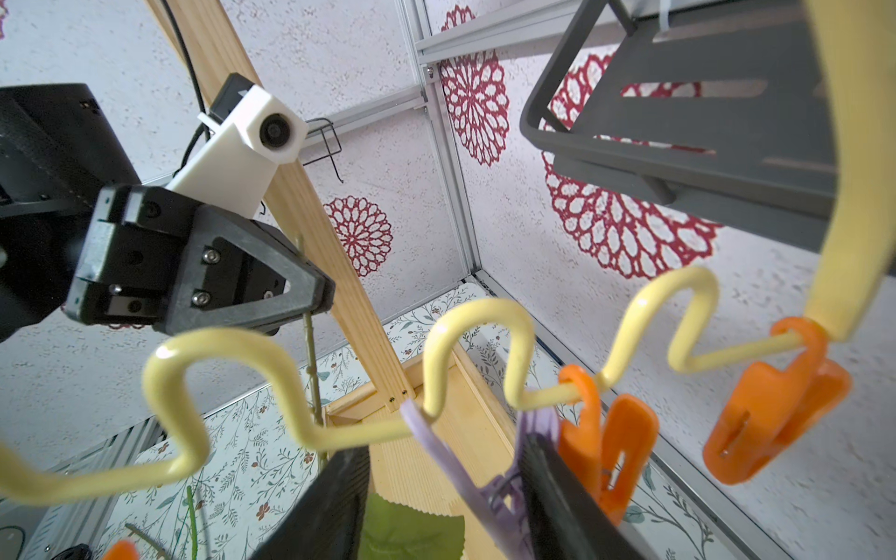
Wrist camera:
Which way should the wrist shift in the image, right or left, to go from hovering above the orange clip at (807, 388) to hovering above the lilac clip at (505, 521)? Left
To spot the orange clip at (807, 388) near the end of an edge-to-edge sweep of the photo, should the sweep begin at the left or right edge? Left
